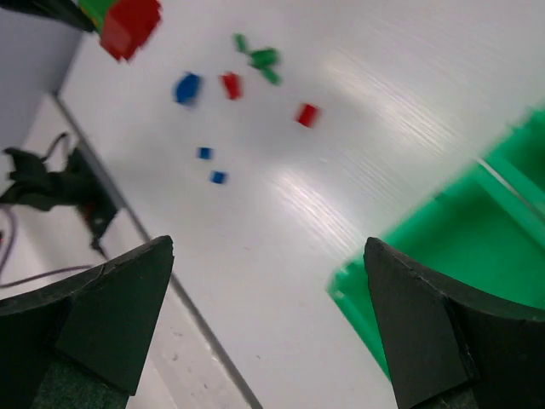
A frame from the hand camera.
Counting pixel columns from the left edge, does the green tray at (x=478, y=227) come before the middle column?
No.
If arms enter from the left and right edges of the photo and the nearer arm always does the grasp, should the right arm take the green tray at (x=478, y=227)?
Yes.
